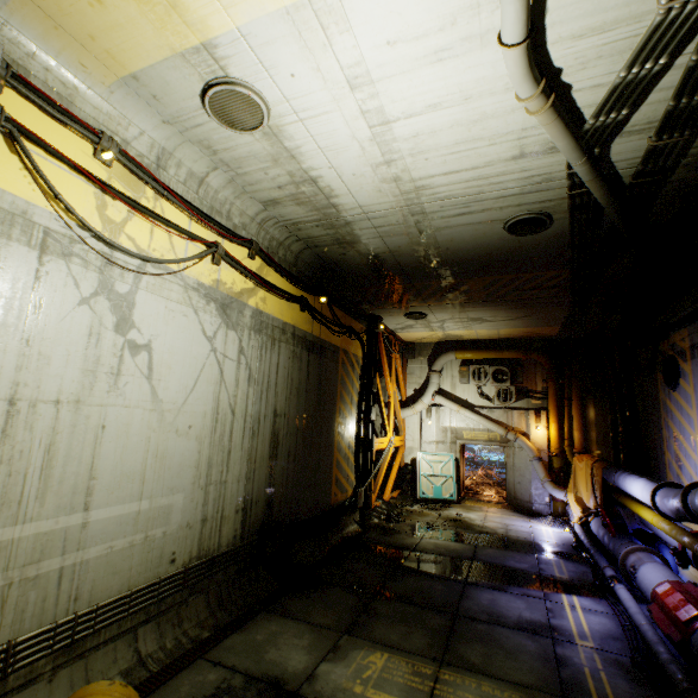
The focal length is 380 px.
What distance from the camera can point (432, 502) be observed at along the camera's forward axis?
1597cm

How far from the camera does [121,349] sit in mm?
4947

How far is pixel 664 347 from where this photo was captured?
30.9 feet

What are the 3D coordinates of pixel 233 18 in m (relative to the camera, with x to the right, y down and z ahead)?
(-1.15, -3.30, 3.78)

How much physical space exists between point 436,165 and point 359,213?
1.86m

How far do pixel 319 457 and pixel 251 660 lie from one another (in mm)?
4985

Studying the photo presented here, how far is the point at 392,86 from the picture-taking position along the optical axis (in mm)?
4454

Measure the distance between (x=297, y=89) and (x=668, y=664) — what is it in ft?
29.1

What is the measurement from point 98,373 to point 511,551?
10.8 meters

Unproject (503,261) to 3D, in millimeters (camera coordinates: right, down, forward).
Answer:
(3670, -2088, 9008)

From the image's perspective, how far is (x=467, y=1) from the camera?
3.52 meters

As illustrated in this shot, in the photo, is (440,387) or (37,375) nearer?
(37,375)

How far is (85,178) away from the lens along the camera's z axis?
4.55m

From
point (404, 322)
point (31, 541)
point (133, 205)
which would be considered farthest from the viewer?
point (404, 322)

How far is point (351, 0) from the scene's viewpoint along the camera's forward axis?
3.56 m

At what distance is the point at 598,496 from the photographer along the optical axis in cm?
1115

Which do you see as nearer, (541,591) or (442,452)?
(541,591)

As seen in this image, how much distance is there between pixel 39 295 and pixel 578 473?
15455 millimetres

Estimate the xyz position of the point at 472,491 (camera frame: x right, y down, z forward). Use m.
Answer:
(6.01, 6.91, 18.49)

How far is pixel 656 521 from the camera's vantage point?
7.04 m

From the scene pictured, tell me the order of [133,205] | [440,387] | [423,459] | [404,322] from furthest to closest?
[440,387] > [423,459] > [404,322] > [133,205]

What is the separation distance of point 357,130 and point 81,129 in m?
3.35

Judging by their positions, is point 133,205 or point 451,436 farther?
point 451,436
